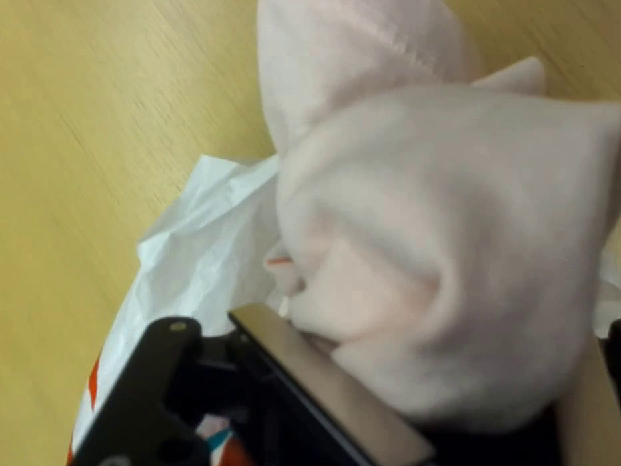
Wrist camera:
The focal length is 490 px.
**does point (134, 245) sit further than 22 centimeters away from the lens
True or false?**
true

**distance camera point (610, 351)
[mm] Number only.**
118

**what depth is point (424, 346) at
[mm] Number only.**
81

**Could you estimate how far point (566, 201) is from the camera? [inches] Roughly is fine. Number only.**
3

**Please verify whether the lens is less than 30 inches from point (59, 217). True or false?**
true

